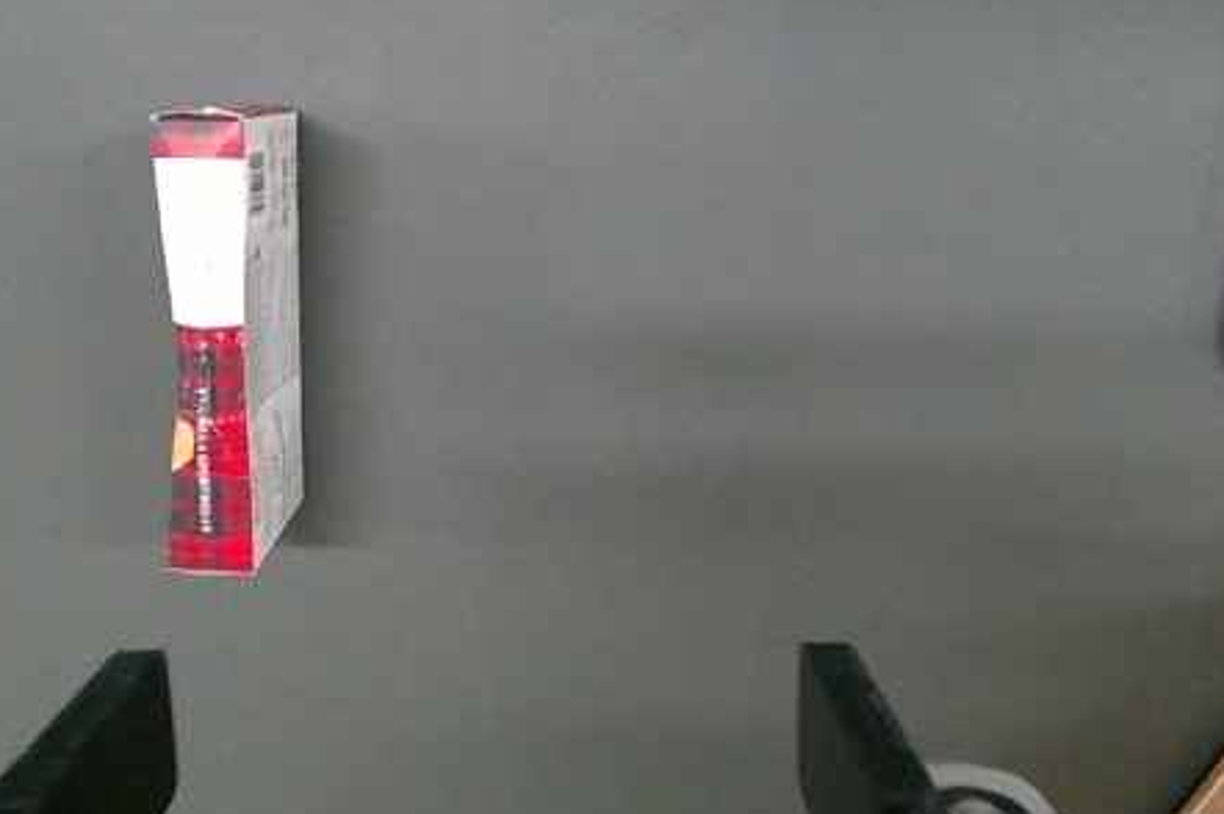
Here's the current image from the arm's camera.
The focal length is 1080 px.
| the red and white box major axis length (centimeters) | 20.3 |
